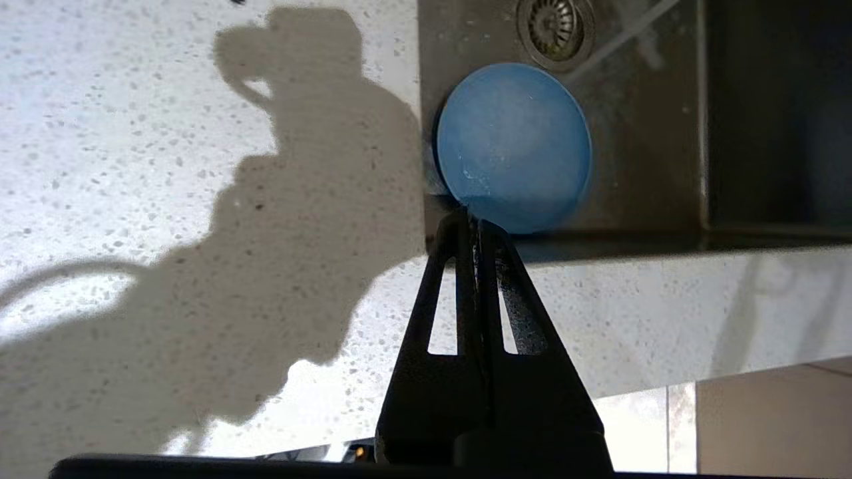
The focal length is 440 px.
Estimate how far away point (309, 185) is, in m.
0.247
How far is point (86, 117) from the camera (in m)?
0.213
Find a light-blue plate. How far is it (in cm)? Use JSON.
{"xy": [514, 146], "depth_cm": 51.2}
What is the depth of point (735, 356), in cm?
34.5
